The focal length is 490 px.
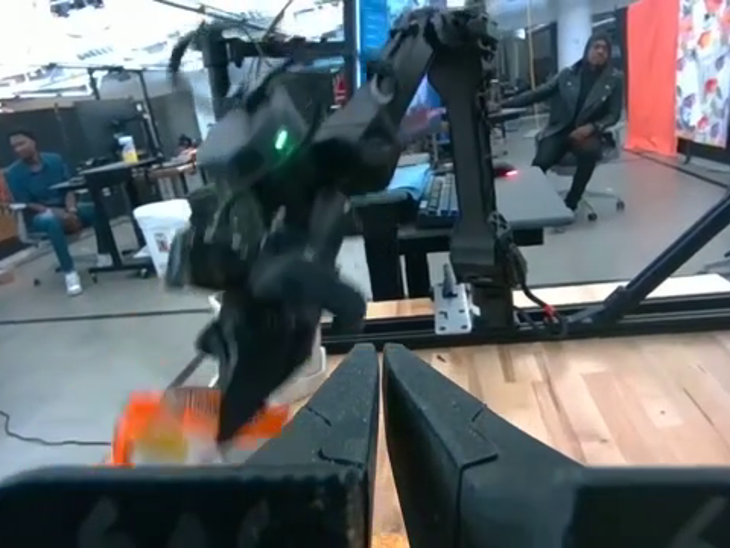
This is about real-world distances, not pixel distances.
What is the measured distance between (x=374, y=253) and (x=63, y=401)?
210.8 centimetres

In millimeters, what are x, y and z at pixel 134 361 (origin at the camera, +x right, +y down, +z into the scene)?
(-1291, 489, 2668)

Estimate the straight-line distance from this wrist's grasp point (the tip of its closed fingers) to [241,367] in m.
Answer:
0.22

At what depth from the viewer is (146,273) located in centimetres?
418.2

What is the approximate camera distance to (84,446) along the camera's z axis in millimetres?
1992

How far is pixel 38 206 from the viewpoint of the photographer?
378.8 cm

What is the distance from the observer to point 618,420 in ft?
1.69

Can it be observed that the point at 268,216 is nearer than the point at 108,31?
Yes

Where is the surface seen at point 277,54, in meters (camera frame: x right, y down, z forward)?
(-0.206, -0.514, 1.143)

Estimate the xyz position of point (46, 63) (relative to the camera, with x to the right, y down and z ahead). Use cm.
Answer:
(-286.6, -189.6, 423.0)

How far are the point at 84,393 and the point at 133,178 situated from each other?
208.7cm

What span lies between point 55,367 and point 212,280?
3.00 meters

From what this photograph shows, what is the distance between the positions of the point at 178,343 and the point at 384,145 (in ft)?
8.91

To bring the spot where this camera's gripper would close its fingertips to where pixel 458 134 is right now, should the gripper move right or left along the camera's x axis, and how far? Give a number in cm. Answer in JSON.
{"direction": "right", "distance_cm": 10.5}

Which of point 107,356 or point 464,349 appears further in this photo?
point 107,356

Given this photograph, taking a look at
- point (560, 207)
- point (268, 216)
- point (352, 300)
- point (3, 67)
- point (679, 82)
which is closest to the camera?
point (352, 300)

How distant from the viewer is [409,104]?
44.8 centimetres

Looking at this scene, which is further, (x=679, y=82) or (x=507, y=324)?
(x=679, y=82)

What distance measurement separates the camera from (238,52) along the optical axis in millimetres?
1087

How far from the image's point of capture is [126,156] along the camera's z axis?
391.0cm

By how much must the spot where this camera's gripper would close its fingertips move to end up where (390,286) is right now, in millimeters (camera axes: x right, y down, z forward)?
(52, 10, 1024)

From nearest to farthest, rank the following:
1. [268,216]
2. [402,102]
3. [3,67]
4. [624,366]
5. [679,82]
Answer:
[268,216] → [402,102] → [624,366] → [3,67] → [679,82]

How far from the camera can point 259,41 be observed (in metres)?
1.09

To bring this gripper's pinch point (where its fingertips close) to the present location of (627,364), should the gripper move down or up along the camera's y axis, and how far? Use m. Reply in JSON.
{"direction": "down", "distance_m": 0.088}

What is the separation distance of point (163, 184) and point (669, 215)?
156.23 inches

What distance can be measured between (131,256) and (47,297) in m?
0.76

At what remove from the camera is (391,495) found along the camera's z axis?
1.504 feet
